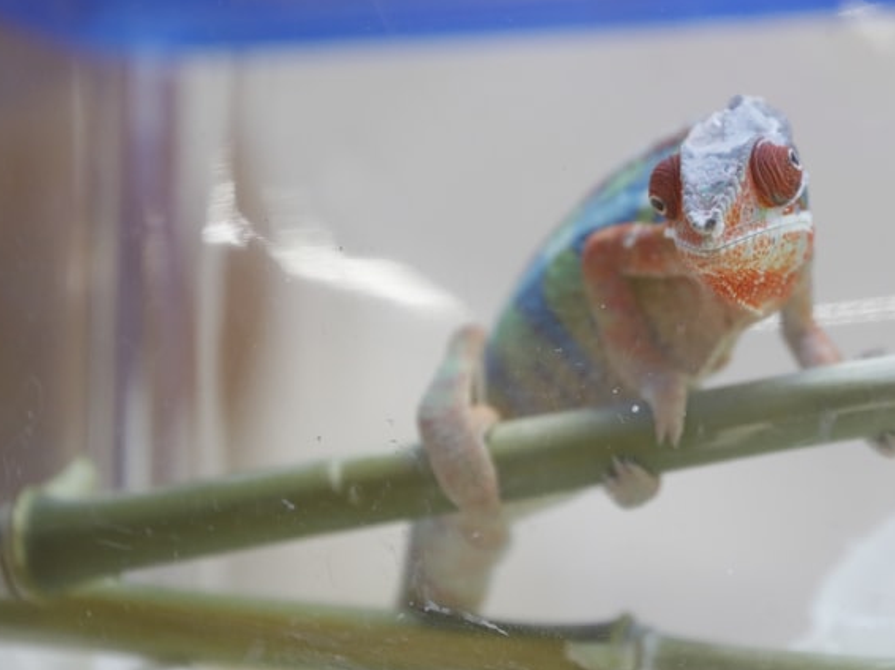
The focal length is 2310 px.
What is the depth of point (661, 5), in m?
0.477
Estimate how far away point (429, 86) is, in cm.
48.3
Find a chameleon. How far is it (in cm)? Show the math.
Pixel: (623, 324)
Edges: (400, 599), (794, 144)
Size in pixels = √((794 - 400)² + (599 - 144)²) = 602 px
Actual size ≈ 11.5 cm
Distance = focal length · actual size / size in pixels = 2310 · 11.5 / 602 = 44.1 cm
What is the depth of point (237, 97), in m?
0.493
